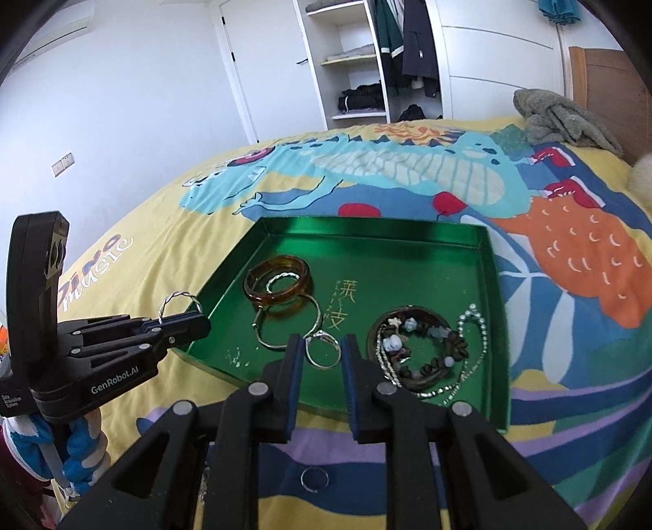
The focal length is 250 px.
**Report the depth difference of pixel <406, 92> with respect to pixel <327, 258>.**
899mm

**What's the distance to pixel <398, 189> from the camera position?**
376mm

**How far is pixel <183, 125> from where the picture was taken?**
1570mm

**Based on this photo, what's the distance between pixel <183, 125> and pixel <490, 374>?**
2328mm

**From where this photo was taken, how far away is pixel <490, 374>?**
157mm

